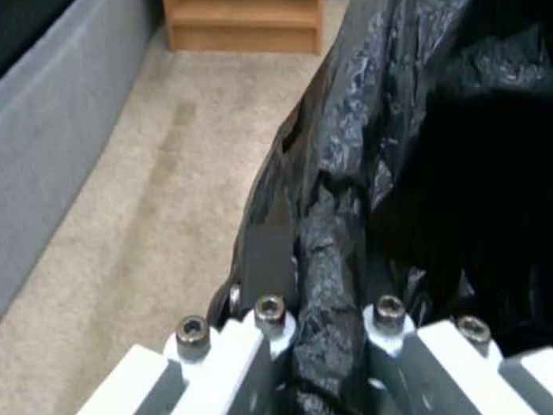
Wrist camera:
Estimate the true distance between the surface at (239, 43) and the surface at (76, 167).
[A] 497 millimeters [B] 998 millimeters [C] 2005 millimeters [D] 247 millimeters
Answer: [A]
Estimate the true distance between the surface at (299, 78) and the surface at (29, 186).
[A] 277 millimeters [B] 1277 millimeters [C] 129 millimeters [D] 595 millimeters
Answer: [D]
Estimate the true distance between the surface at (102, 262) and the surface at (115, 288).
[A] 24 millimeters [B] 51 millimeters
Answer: [B]
